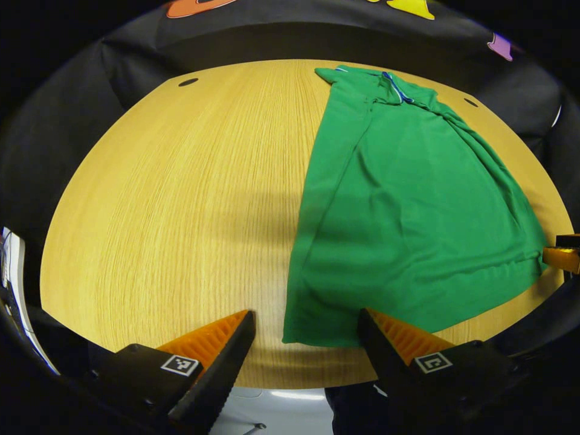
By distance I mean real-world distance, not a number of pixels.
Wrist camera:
Could you work out the distance between the spot at pixel (x=154, y=257) and the spot at pixel (x=176, y=179)? A rough figure will do.
4 inches or so.
Find the depth of the spot at pixel (x=176, y=179). A rough figure will do.
Its depth is about 7 inches.
Checking: how far is the spot at pixel (x=208, y=319) from my camera right now? A rough figure will do.
Estimated at 5 inches.
please estimate depth for the spot at pixel (x=212, y=248)
A rough figure will do.
6 inches or so.
In the actual world, the spot at pixel (x=208, y=319) is how far from the spot at pixel (x=177, y=180)? A rough figure will do.
The distance is about 6 inches.
The spot at pixel (x=238, y=205) and the spot at pixel (x=212, y=248): distance? A rough figure will do.
Roughly 2 inches.
What is the distance between the camera and the spot at pixel (x=177, y=180)? A rough figure will do.
Depth: 7 inches.
